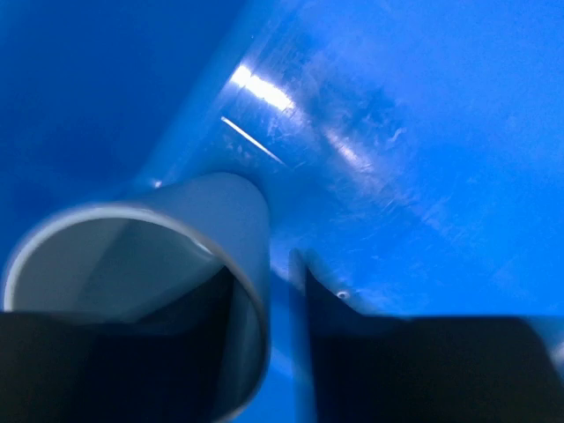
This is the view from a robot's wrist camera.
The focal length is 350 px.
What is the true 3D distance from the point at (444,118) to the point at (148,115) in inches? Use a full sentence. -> Going straight from the point at (444,118) to the point at (148,115) covers 6.7 in.
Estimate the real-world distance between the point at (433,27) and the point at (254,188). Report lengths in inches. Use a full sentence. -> The vector from the point at (433,27) to the point at (254,188) has a length of 5.4 in.
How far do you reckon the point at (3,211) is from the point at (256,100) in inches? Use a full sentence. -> As the crow flies, the point at (3,211) to the point at (256,100) is 5.5 in.
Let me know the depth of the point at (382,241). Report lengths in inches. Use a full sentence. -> The scene depth at the point at (382,241) is 9.1 in.
